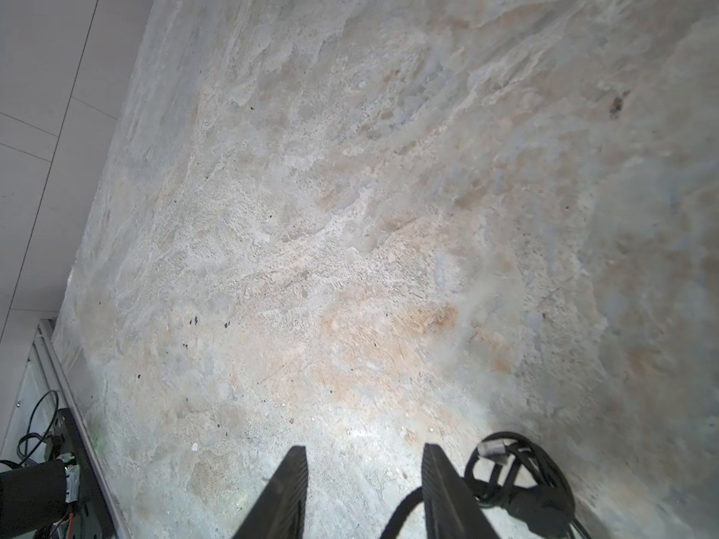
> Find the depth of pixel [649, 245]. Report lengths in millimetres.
Approximately 120 millimetres.
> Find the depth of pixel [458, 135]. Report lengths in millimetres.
Approximately 173 millimetres.
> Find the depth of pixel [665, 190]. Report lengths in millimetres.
Approximately 121 millimetres.
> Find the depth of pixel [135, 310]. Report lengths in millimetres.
Approximately 349 millimetres.
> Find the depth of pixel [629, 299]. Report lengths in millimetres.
Approximately 120 millimetres.
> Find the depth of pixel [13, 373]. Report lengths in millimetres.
Approximately 526 millimetres.
